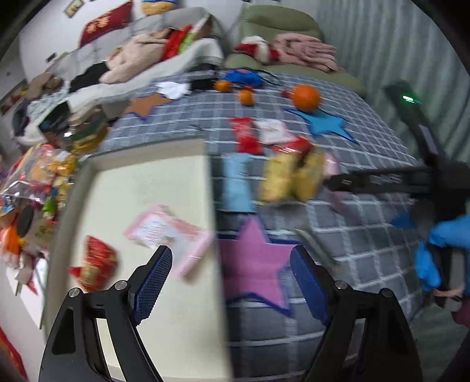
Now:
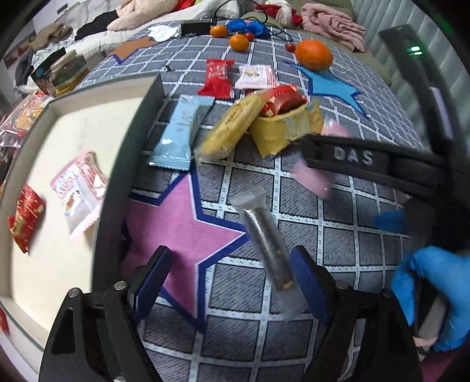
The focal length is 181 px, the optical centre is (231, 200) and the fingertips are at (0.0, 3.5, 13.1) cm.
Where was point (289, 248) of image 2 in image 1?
[331, 250]
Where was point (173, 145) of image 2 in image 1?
[238, 195]
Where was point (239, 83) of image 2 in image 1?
[263, 138]
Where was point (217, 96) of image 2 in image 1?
[252, 152]
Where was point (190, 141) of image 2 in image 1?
[249, 190]
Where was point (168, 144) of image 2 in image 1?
[235, 194]
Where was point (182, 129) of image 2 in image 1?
[239, 182]
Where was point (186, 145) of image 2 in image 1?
[248, 194]
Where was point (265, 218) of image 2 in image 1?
[312, 234]
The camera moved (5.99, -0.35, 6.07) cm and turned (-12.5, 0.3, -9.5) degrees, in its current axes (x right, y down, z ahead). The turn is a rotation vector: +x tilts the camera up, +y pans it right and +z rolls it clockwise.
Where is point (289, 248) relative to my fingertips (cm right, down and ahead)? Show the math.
Match in image 1: (331, 250)
Lens distortion: too large to triangulate
Estimated depth ≈ 13.0 cm
Right of the camera ≈ 4.5 cm
Down from the camera ≈ 3.7 cm
From the fingertips = (right, down, depth) - fingertips = (4.5, 3.7, 13.0) - (0.0, 3.5, 13.1) = (4.5, 0.2, -0.1) cm
Is that point where the fingertips would close? maybe
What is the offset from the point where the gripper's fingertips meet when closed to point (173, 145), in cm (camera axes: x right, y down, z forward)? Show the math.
Match in image 1: (238, 195)
Lens distortion: too large to triangulate
Estimated depth ≈ 13.8 cm
Right of the camera ≈ -4.7 cm
Down from the camera ≈ -4.5 cm
From the fingertips = (right, down, depth) - fingertips = (-4.7, -4.5, 13.8) - (0.0, 3.5, 13.1) = (-4.7, -8.0, 0.7) cm
Is that point where the fingertips would close? no
